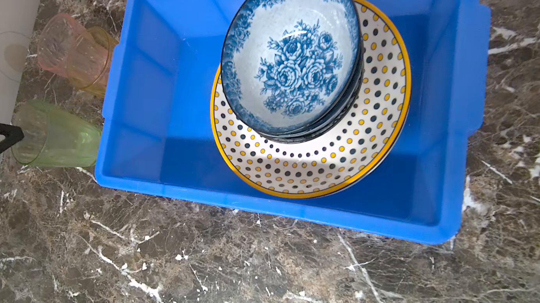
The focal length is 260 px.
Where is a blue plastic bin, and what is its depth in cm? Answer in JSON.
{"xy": [158, 157], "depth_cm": 38.8}
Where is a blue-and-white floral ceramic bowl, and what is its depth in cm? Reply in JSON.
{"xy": [291, 49], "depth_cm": 24.9}
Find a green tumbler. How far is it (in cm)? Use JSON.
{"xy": [62, 139], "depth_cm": 38.0}
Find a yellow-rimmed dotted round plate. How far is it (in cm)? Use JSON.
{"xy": [311, 169], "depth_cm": 28.0}
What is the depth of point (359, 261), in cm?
28.5
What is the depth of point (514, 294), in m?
0.236
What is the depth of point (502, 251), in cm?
24.3
